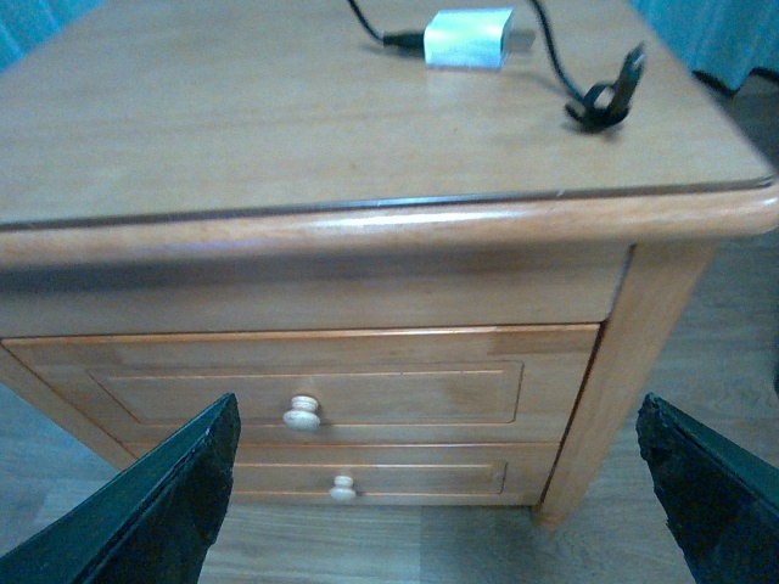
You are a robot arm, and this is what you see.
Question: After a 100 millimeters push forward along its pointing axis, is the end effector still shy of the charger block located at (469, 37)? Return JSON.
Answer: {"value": true}

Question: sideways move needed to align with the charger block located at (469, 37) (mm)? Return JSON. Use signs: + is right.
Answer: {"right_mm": 37}

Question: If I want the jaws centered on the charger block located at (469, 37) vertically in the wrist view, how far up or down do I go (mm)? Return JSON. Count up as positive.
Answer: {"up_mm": 61}

